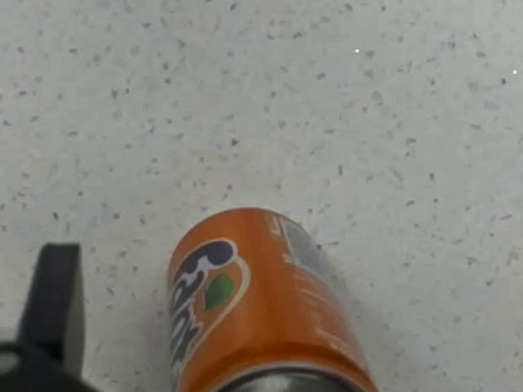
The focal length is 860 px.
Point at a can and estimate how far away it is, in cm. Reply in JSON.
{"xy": [267, 304], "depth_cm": 23.6}
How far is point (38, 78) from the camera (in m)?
0.29
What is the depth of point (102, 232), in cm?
31.0
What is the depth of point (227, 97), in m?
0.29
